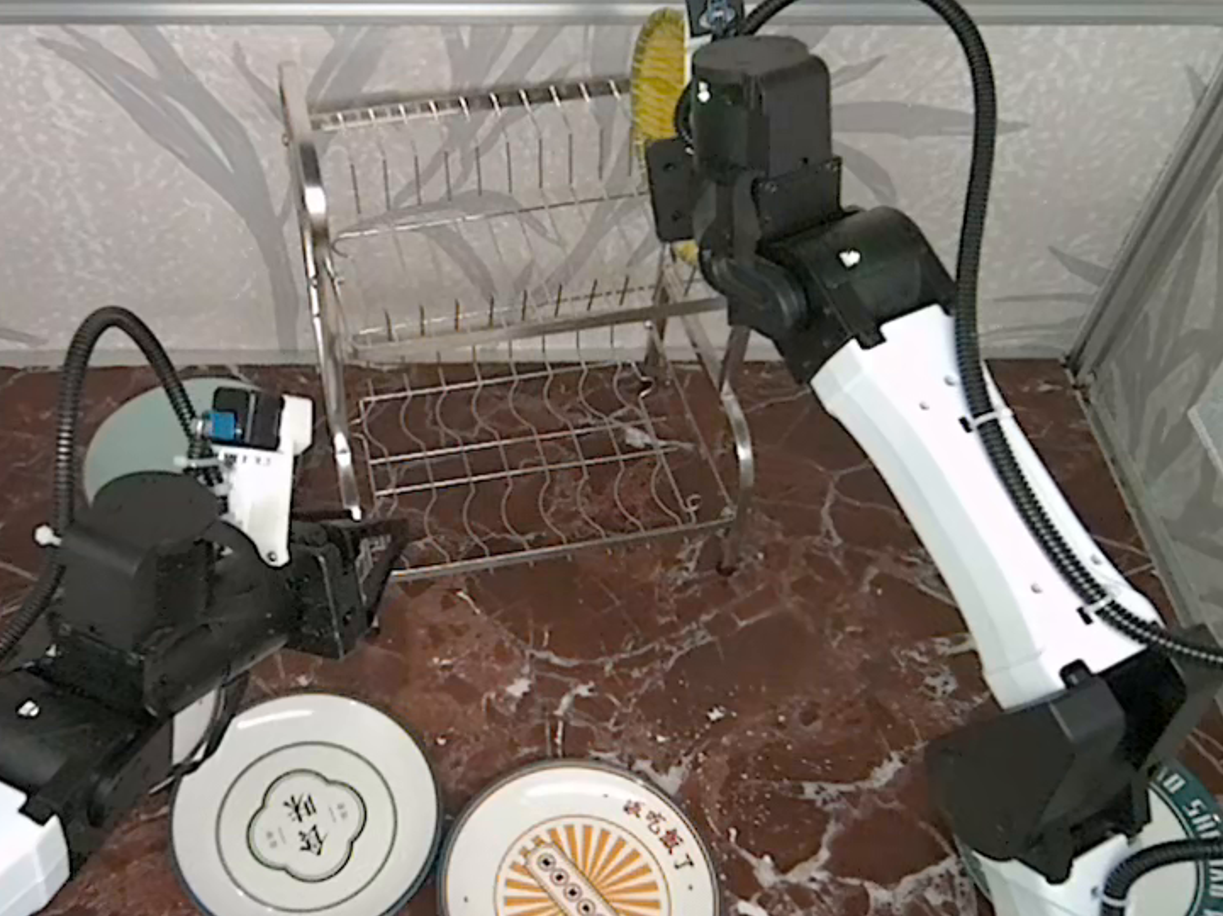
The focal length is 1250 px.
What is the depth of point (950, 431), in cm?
56.7
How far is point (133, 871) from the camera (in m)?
0.91
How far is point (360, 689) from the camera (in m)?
1.00
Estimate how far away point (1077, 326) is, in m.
1.26
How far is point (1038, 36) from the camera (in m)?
1.03
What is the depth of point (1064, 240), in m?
1.19
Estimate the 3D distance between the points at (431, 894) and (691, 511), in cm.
39.1
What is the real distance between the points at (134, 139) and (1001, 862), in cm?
87.2
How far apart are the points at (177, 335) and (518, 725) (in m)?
0.55
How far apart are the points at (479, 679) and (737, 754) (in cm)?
21.0
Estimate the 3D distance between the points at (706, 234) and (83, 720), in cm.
39.1
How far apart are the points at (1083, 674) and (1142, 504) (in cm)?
76.1
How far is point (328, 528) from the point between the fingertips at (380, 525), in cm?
8.4
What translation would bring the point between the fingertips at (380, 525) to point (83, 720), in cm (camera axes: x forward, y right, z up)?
-20.0, -12.2, -7.8
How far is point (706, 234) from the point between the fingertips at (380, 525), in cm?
25.6
